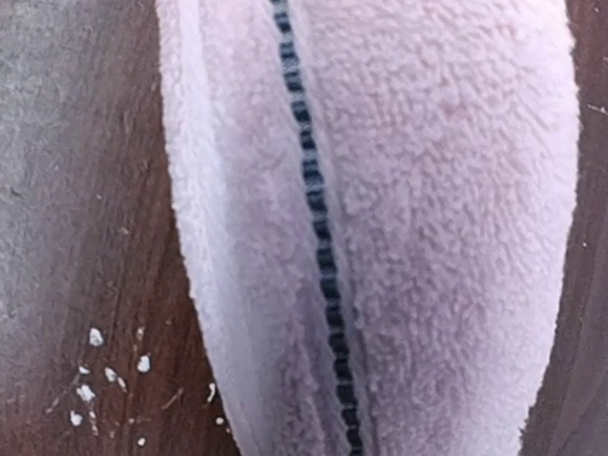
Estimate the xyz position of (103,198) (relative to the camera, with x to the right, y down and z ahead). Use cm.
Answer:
(-4.5, -0.7, 10.1)

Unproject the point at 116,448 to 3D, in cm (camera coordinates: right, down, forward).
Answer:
(-4.9, 5.5, 10.9)

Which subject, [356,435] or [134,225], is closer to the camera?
[356,435]

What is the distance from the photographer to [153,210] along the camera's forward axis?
10.5 centimetres

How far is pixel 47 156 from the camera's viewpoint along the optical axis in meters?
0.10

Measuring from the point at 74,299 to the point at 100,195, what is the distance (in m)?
0.03

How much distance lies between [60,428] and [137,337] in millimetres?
33

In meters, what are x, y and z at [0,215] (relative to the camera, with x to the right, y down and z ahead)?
(-0.069, -0.004, 0.095)

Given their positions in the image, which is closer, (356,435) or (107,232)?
(356,435)

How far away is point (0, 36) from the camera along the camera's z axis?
89 mm

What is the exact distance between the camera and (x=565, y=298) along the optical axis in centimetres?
14.4

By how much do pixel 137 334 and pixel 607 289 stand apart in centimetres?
15.5

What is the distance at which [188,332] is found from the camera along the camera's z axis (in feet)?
0.36

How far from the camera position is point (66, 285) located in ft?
0.33

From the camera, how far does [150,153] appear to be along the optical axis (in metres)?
0.10

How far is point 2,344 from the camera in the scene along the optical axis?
0.10 m

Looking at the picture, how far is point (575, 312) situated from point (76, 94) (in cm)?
16.3

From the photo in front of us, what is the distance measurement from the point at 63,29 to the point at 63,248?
4.9cm

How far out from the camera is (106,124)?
0.10m

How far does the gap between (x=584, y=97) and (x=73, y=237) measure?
0.15 meters
